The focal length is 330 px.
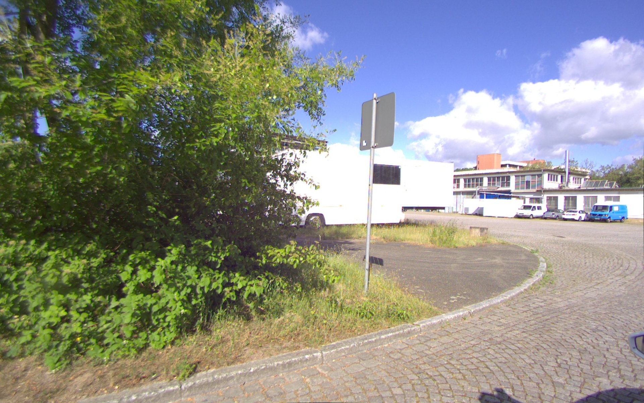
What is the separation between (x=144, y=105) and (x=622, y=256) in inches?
571

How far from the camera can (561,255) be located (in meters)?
10.7

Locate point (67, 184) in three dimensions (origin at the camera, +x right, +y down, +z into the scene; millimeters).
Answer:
(-2582, -182, 3313)

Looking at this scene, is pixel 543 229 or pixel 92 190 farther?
pixel 543 229

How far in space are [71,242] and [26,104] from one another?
1375 millimetres

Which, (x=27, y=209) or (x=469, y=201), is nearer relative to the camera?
(x=27, y=209)

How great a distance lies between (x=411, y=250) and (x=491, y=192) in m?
56.3

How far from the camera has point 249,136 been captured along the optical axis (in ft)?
11.5

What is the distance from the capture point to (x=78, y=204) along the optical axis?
3.74m

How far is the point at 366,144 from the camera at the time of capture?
5093mm

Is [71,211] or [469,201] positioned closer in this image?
[71,211]

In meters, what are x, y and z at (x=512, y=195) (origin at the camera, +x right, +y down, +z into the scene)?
(31.83, -1.36, 55.94)

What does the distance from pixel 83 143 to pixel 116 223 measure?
213 centimetres

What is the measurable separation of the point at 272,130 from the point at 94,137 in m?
1.47

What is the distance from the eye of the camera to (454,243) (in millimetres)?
11772

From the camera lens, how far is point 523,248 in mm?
11269

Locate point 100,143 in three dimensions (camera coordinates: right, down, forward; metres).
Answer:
(-1.66, -0.43, 2.45)

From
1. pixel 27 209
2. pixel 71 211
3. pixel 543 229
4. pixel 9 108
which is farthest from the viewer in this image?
pixel 543 229

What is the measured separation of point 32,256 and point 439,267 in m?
6.91

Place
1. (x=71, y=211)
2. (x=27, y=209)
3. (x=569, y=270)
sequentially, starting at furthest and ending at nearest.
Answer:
(x=569, y=270)
(x=71, y=211)
(x=27, y=209)

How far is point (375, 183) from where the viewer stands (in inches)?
663

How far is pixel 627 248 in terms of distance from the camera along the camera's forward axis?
13.2 m

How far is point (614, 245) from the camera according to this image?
46.9ft
